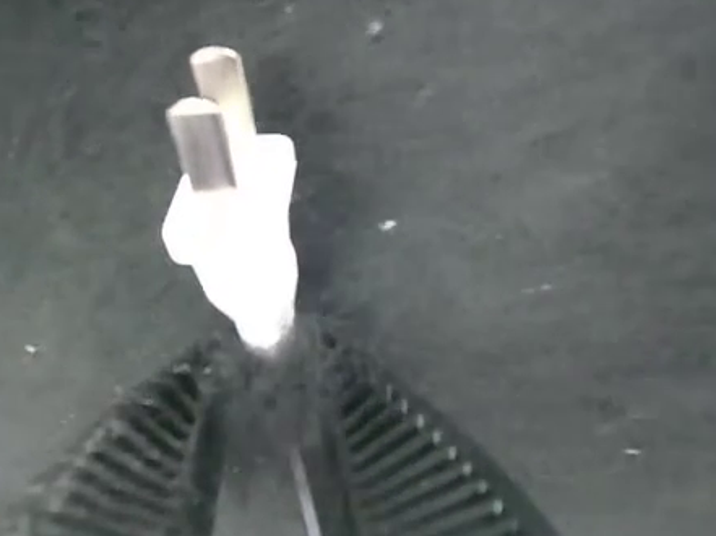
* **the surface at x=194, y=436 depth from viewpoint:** 100 millimeters
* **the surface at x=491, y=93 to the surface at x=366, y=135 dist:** 19 millimeters
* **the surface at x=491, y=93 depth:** 108 millimeters
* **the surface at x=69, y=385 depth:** 130 millimeters
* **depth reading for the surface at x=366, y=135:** 111 millimeters
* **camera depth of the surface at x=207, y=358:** 114 millimeters
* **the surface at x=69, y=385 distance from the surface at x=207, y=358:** 33 millimeters
